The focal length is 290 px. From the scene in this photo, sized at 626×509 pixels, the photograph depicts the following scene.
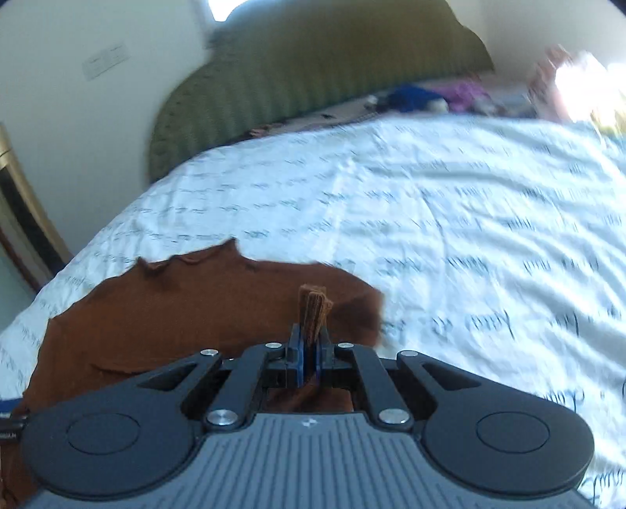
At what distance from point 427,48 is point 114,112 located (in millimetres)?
1532

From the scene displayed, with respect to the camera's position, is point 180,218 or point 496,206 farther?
point 180,218

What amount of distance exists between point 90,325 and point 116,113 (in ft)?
3.022

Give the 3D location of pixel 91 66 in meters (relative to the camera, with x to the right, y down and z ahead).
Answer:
(-0.793, -0.713, 0.669)

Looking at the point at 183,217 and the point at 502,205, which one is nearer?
the point at 502,205

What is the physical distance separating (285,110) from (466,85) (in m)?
0.701

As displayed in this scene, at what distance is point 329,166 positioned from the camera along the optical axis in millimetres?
454

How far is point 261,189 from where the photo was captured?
1.506ft

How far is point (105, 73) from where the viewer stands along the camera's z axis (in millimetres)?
712

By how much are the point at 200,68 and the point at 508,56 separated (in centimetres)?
193.7

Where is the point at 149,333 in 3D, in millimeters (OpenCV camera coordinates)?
(-161, 73, 261)

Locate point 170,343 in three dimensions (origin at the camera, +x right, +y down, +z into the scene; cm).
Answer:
(-12.8, 7.7, 24.4)

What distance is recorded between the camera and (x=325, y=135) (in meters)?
0.531

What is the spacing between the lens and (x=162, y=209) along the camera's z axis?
49.5 centimetres

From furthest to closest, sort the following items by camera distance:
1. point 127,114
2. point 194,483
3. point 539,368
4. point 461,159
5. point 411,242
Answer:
point 127,114 → point 461,159 → point 411,242 → point 539,368 → point 194,483

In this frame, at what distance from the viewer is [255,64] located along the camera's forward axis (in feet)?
3.021

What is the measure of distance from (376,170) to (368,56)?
1064 millimetres

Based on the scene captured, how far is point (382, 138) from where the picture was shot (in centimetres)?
46.0

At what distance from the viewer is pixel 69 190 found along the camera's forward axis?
32.91 inches

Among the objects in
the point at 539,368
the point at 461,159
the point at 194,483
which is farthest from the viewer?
the point at 461,159

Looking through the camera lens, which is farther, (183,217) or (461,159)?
(183,217)

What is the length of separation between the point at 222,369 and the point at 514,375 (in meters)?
0.178

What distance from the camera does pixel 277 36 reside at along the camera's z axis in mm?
892
